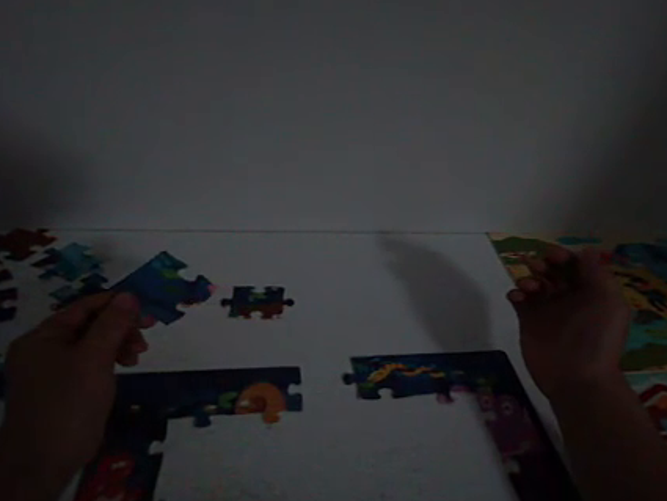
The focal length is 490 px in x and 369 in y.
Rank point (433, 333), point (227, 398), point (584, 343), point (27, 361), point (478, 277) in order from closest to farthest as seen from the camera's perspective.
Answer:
point (27, 361), point (584, 343), point (227, 398), point (433, 333), point (478, 277)

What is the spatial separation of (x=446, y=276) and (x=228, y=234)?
0.768 feet

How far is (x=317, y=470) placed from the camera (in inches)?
12.29

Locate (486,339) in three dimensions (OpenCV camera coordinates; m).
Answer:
(0.133, 0.103, 0.413)

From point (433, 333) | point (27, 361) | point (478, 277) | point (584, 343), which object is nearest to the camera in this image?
point (27, 361)

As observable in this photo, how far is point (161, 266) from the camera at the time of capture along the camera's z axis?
1.029 feet

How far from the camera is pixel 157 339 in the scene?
0.389 meters

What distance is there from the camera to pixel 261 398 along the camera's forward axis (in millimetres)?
354

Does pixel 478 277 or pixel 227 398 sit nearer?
pixel 227 398

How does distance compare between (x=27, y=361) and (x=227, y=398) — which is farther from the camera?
(x=227, y=398)

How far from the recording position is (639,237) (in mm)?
545

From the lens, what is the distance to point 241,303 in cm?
43.4

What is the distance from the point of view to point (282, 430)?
336 millimetres

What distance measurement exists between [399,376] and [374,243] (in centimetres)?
20.8

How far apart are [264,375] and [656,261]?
1.519ft

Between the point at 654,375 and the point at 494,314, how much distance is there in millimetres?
147

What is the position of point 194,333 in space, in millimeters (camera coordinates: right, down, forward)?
(-112, 90, 400)

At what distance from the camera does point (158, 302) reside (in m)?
0.312

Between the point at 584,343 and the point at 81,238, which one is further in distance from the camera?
the point at 81,238

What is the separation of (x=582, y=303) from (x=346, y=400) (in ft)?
0.630

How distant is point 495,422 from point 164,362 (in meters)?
0.254

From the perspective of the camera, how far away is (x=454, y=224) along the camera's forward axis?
548 millimetres

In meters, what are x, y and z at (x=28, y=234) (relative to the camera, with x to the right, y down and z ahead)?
(-0.293, -0.018, 0.493)
